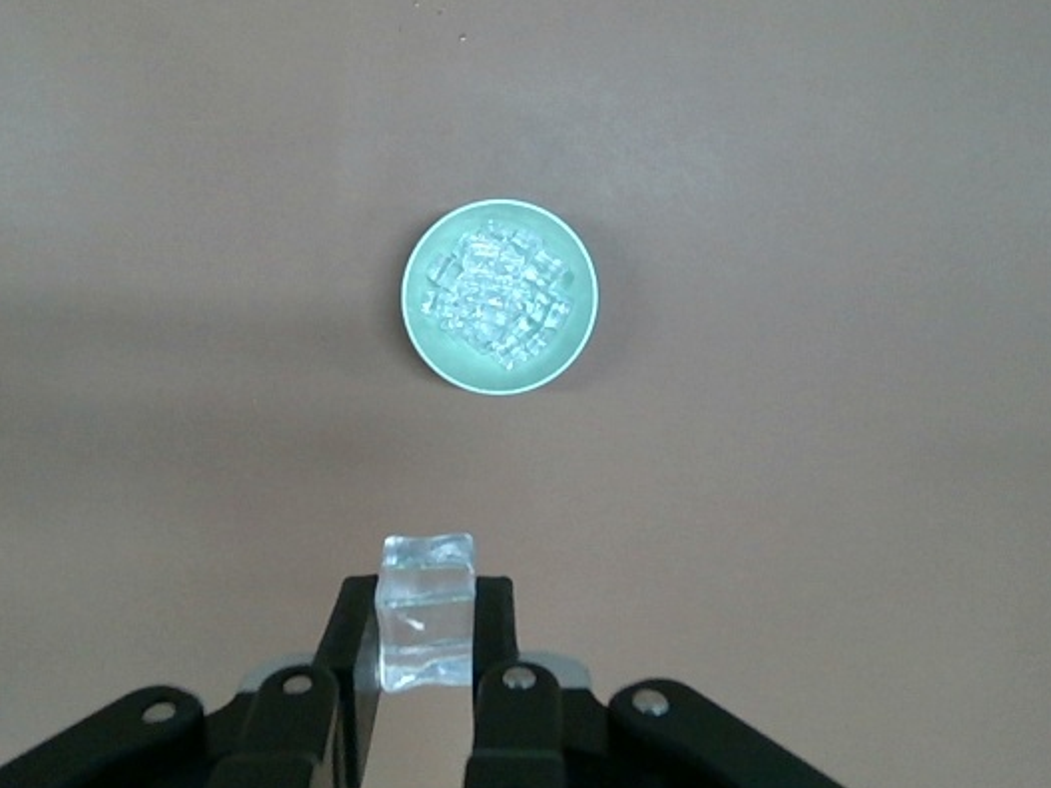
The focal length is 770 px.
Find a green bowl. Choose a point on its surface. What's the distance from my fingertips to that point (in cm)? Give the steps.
Where the fingertips would meet: at (426, 619), depth ≈ 16.4 cm
Green bowl: at (469, 370), depth ≈ 55.8 cm
Forward = object depth − fingertip depth = 55.8 − 16.4 = 39.4 cm
Right of the fingertips ≈ 0.5 cm
Down from the fingertips ≈ -3.7 cm
Distance = √(forward² + right² + down²) = √(39.4² + 0.5² + (-3.7)²) = 39.6 cm
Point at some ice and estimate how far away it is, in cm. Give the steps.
Location: (425, 593)
Edges: (423, 536), (428, 684)
Size in pixels = √((428 − 423)² + (684 − 536)²) = 148 px
Actual size ≈ 2.7 cm
Distance from the camera = focal length × actual size / size in pixels = 770 × 2.7 / 148 = 14.0 cm
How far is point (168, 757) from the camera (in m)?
0.103
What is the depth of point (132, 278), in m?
0.572
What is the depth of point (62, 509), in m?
0.597
